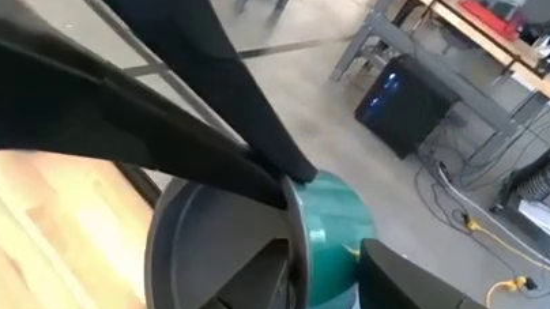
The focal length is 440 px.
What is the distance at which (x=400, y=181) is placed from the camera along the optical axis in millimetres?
2685

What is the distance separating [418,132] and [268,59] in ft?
3.68

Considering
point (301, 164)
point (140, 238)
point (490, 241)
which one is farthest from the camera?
point (490, 241)

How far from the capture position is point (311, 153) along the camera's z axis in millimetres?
2472

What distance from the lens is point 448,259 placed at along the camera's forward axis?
2.33 m

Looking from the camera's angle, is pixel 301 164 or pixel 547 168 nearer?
pixel 301 164

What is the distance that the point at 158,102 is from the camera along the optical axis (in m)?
0.08

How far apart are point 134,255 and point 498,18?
3.19 meters

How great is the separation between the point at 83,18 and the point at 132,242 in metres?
2.17

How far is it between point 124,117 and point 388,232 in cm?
231.5

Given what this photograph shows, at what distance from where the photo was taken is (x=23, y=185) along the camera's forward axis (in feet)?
1.85

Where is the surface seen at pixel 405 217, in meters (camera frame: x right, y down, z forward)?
(0.731, 0.354, 2.442)

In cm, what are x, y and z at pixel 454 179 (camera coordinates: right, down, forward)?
(120.5, 16.7, 293.8)

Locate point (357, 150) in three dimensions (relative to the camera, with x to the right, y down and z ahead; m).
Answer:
(0.509, -0.022, 2.720)

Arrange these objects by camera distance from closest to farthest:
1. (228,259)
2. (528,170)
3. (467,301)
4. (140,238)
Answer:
(467,301)
(228,259)
(140,238)
(528,170)

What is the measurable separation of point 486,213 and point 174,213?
3086mm

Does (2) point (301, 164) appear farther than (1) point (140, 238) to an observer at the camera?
No

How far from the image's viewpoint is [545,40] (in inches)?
114.58

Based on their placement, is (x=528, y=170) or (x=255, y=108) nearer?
(x=255, y=108)

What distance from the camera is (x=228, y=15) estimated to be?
128.46 inches

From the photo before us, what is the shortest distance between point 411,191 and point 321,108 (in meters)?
0.78

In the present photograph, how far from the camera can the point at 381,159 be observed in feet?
9.10

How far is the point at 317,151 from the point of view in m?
2.52
